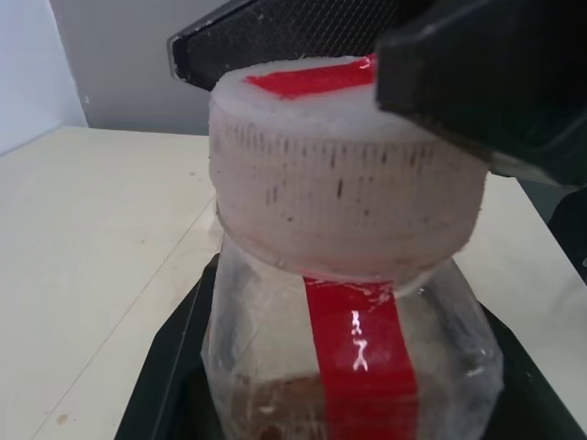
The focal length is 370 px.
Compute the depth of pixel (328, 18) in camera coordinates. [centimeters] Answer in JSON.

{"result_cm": 7.9}

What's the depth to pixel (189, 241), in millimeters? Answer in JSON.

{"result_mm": 392}

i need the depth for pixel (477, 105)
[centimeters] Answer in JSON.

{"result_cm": 4.8}

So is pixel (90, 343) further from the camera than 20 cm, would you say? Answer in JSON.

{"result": true}

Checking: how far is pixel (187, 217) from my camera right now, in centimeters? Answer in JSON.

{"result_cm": 43.0}

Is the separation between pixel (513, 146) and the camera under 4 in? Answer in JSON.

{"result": true}

